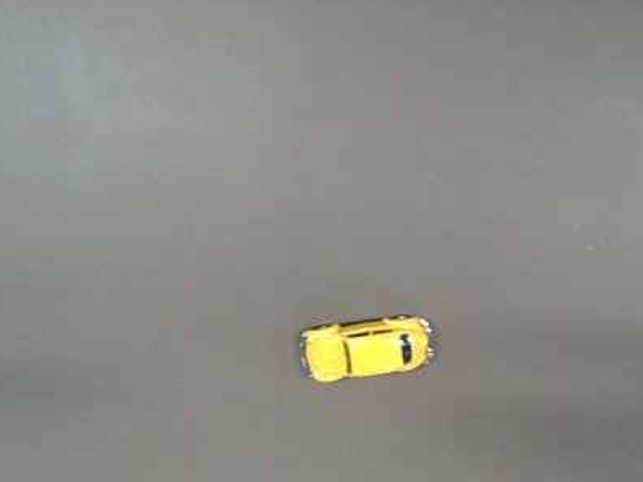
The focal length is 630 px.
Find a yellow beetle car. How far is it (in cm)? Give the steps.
Position in the image: (376, 347)
Opposite edges: (302, 356), (430, 340)
Apparent size = √((430 − 302)² + (356 − 340)²) = 129 px
Actual size ≈ 10.8 cm
Distance from the camera = focal length × actual size ÷ apparent size = 630 × 10.8 ÷ 129 = 52.7 cm
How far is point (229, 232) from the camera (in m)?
0.534
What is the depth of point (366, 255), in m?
0.535
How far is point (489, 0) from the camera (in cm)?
50.3
